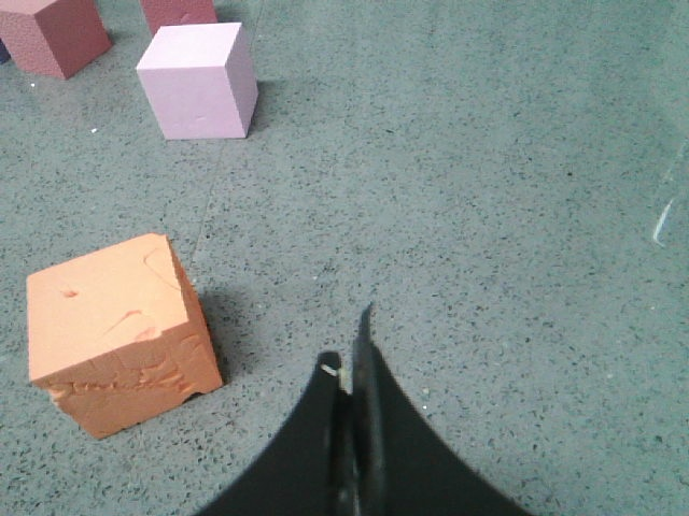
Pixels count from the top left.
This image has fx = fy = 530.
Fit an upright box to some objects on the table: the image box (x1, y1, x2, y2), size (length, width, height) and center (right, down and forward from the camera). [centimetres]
- orange block: [27, 233, 222, 438]; [6.5, 5.9, 6.0]; [-10.0, 3.7, 25.3] cm

